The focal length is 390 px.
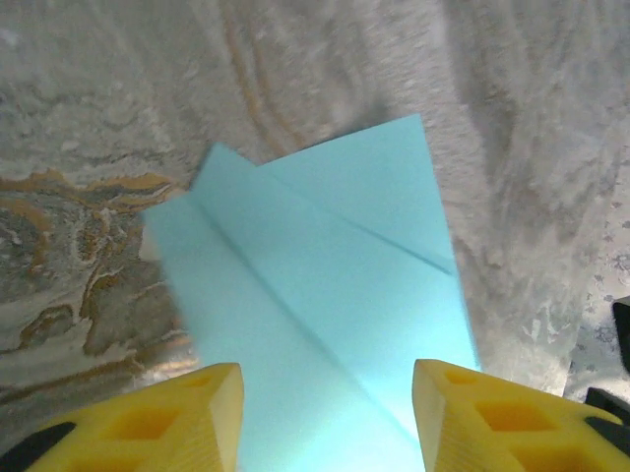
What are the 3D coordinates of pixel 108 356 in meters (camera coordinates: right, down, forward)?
(-0.049, 0.028, 0.088)

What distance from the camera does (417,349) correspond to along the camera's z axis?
0.195 m

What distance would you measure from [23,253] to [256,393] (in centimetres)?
7.7

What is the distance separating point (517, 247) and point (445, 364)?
0.220m

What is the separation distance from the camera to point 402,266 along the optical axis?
0.166m

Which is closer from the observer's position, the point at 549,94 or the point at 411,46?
the point at 411,46

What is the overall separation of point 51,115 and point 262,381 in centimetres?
9.2

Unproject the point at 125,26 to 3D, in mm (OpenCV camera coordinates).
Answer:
(-39, -43, 77)

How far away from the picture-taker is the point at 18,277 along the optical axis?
0.073 meters

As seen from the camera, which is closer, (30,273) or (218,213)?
(30,273)

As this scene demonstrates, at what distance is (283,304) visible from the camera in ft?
0.404

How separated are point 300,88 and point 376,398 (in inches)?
5.35

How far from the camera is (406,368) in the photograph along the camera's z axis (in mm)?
189

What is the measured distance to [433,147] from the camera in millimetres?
168

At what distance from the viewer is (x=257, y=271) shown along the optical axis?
0.114 metres

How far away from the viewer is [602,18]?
30.8 cm

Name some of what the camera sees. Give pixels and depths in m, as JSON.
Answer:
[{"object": "folded paper", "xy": [325, 285], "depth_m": 0.134}]

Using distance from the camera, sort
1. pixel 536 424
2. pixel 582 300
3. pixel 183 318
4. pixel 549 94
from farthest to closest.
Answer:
pixel 582 300 → pixel 549 94 → pixel 183 318 → pixel 536 424
